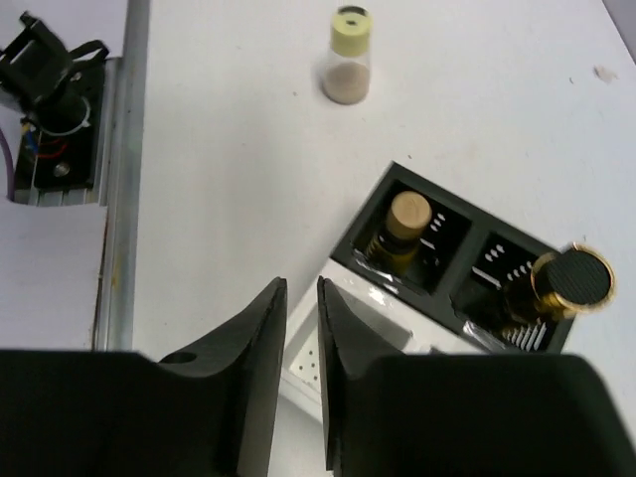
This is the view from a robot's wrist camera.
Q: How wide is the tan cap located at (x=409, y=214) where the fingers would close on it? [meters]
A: About 0.028 meters.
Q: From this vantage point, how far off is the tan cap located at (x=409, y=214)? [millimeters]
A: Maybe 279 millimeters.
